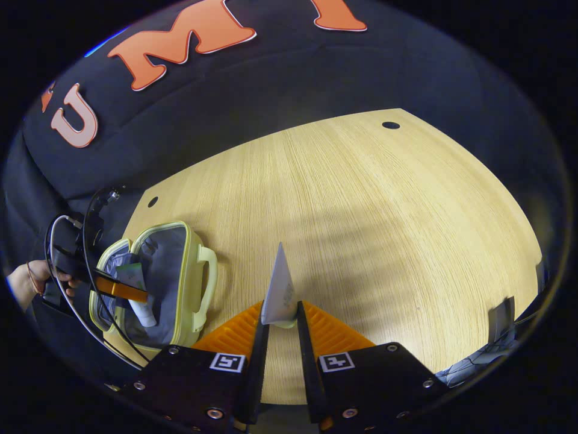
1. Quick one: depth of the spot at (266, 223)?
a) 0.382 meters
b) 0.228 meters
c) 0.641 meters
a
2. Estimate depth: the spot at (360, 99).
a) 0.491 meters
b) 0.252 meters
a
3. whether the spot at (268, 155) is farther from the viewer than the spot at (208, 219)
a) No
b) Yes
b
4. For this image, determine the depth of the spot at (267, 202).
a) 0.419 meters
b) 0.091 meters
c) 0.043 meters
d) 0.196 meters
a
